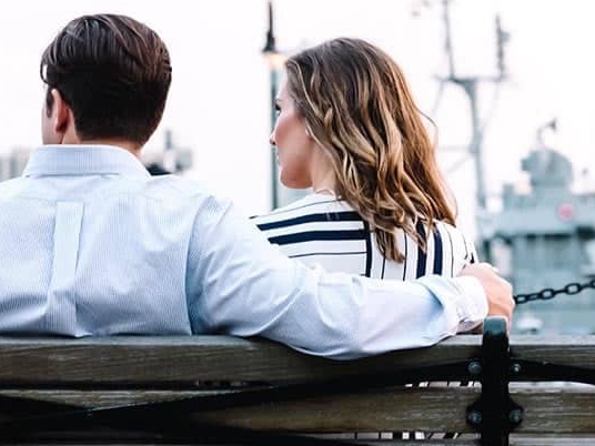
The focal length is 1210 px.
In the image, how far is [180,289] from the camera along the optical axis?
8.01 feet

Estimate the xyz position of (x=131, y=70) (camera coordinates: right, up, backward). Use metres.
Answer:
(-0.33, 0.31, -2.45)

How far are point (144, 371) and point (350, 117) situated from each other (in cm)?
84

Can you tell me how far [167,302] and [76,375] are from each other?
23cm

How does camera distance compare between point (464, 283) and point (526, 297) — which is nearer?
point (464, 283)

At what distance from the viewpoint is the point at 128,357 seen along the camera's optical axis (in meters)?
2.34

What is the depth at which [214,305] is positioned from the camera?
7.91 feet

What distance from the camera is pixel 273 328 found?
231 cm

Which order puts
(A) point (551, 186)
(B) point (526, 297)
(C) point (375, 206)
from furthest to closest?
(A) point (551, 186) → (B) point (526, 297) → (C) point (375, 206)

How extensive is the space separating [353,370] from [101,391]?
1.63 ft

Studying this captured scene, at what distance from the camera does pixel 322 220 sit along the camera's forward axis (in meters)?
2.74

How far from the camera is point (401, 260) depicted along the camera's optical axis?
8.98 ft

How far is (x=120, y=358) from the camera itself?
2.34 m

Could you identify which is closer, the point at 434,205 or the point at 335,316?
the point at 335,316

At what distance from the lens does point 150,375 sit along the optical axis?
7.69ft

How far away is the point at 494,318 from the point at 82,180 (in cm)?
88

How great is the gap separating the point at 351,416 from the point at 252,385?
8.1 inches

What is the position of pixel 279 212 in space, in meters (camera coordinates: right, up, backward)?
(-0.04, 0.02, -2.80)

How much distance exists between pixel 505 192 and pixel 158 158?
31.1 feet

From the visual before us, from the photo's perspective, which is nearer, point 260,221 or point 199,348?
point 199,348

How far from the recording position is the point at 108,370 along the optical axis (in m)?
2.35

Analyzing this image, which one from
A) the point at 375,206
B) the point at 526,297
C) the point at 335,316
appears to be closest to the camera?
the point at 335,316

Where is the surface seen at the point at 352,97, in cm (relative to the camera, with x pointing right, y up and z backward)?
(13, 30, -285)
